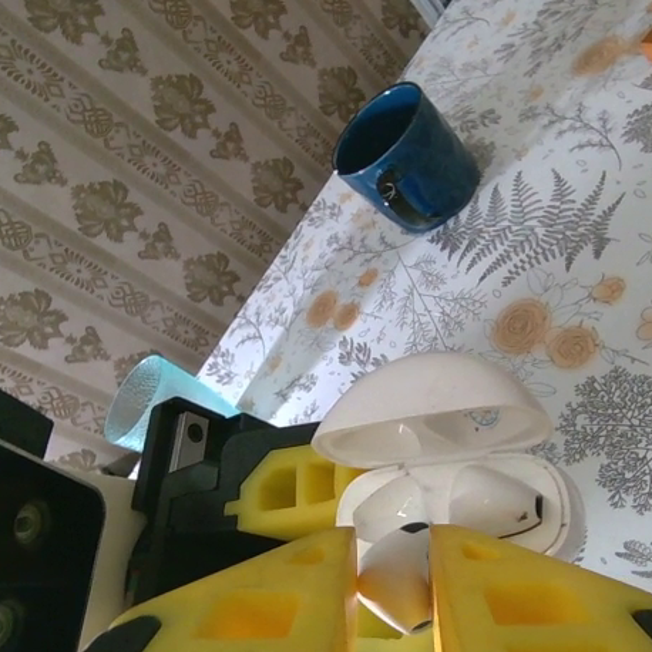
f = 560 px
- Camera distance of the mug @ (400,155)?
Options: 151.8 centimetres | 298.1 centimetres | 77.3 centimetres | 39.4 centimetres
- 39.4 centimetres
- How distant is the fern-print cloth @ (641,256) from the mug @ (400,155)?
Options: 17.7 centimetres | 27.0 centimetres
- 17.7 centimetres
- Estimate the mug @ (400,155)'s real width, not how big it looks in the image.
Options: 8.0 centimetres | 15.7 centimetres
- 8.0 centimetres
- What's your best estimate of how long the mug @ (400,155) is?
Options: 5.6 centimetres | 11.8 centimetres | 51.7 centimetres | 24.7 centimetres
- 11.8 centimetres
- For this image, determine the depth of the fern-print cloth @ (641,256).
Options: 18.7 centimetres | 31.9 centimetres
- 31.9 centimetres
